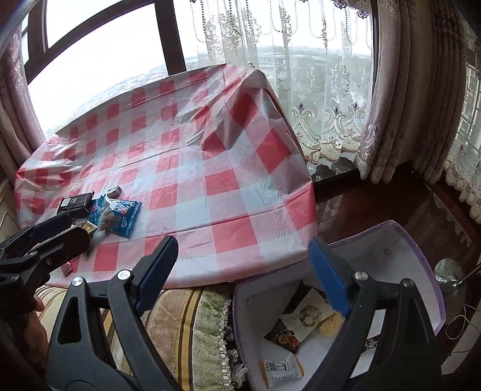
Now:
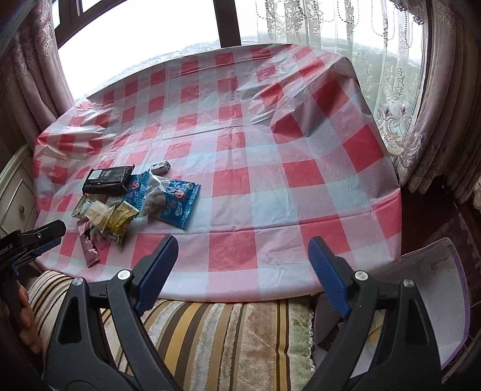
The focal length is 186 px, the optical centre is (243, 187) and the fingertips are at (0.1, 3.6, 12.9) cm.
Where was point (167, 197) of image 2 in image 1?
[115, 213]
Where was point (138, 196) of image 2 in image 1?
[96, 215]
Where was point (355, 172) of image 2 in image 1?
[267, 173]
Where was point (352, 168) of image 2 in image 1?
[265, 170]
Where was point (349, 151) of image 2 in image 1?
[261, 155]
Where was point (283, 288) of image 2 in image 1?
[194, 276]
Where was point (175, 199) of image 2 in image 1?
[120, 215]
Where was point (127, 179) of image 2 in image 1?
[89, 203]
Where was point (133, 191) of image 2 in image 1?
[93, 212]
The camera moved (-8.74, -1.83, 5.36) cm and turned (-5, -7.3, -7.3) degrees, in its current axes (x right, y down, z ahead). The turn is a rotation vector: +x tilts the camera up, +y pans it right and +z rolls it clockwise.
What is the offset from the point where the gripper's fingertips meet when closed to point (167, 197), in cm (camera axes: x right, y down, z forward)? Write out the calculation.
Match in image 1: (115, 213)
Lens distortion: too large to triangulate
Estimated depth ≈ 24.3 cm
Right of the camera ≈ -10.6 cm
Down from the camera ≈ 1.4 cm
From the fingertips = (right, down, depth) - fingertips = (-10.6, 1.4, 24.3) - (0.1, 3.6, 12.9) = (-10.7, -2.2, 11.4) cm
Between the fingers? no
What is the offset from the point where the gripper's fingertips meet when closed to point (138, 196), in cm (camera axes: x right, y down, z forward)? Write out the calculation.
Match in image 1: (96, 215)
Lens distortion: too large to triangulate
Estimated depth ≈ 26.9 cm
Right of the camera ≈ -17.1 cm
Down from the camera ≈ 1.5 cm
From the fingertips = (right, down, depth) - fingertips = (-17.1, 1.5, 26.9) - (0.1, 3.6, 12.9) = (-17.2, -2.1, 14.0) cm
Between the fingers? no
